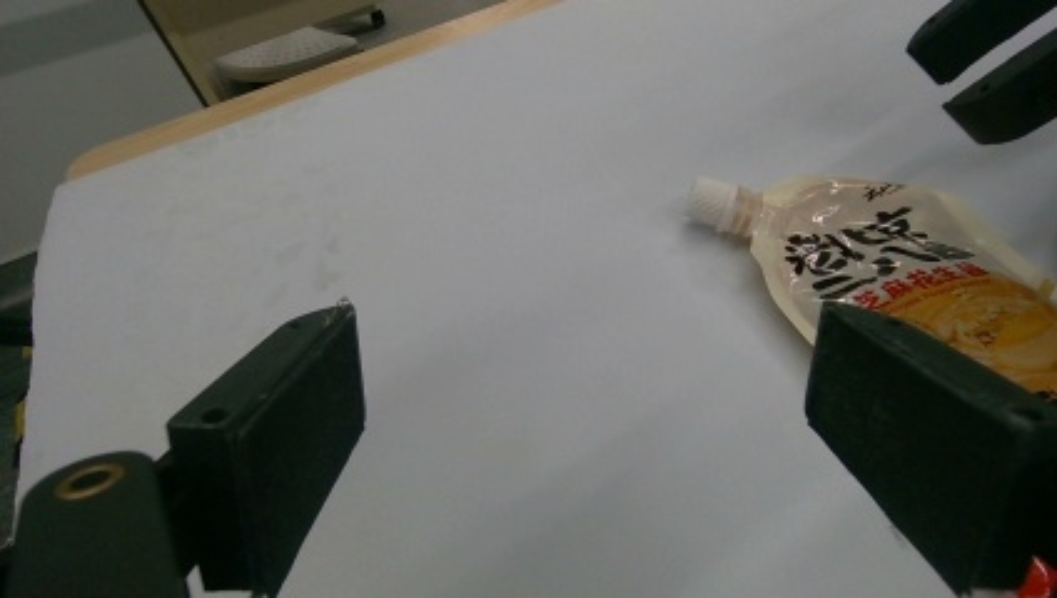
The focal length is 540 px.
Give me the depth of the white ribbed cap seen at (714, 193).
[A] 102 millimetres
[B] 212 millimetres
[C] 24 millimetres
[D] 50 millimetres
B

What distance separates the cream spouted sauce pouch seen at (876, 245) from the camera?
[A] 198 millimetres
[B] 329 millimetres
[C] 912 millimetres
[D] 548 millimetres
A

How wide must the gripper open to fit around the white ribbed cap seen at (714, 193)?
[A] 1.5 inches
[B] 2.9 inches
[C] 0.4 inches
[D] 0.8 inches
D

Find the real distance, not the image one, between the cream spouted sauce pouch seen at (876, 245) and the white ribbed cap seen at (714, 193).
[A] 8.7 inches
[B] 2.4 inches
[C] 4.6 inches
B

